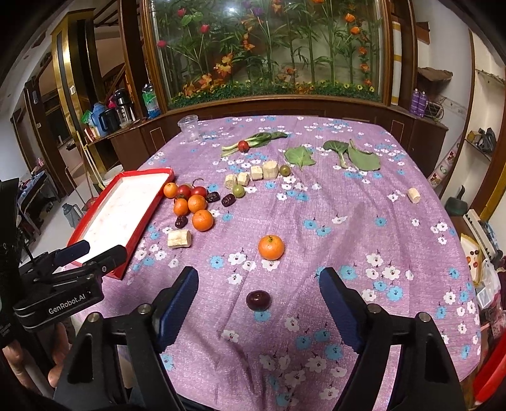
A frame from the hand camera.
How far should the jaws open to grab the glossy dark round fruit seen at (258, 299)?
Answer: roughly 0.030 m
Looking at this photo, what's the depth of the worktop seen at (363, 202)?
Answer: Looks like 0.334 m.
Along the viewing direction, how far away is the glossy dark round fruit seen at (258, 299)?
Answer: Depth: 0.211 m.
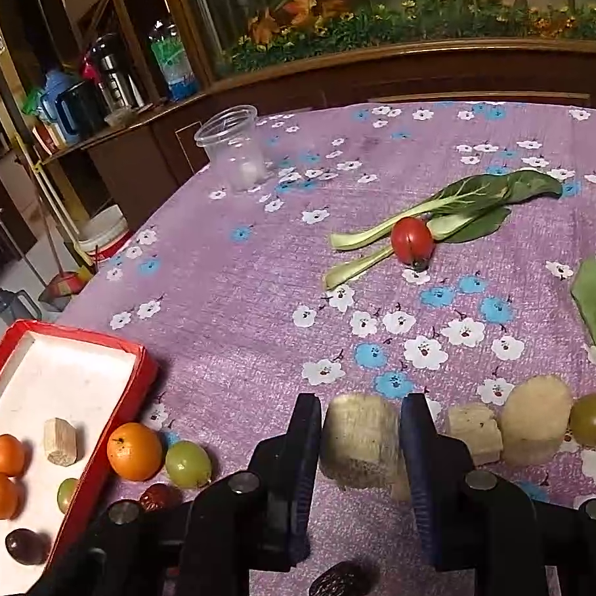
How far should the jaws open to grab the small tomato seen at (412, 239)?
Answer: roughly 0.033 m
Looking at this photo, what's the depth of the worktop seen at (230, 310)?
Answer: Looks like 0.299 m.
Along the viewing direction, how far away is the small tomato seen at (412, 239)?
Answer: Depth: 0.278 m.
